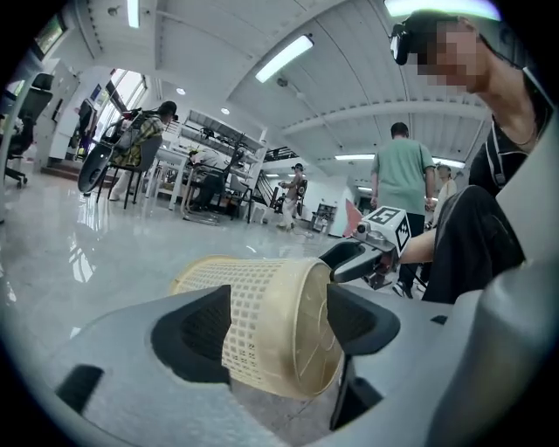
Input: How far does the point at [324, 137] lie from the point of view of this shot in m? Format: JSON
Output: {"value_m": 3.46}
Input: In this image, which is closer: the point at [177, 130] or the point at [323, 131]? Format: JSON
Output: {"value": "point at [177, 130]"}
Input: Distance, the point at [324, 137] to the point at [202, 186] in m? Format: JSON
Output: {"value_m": 3.73}
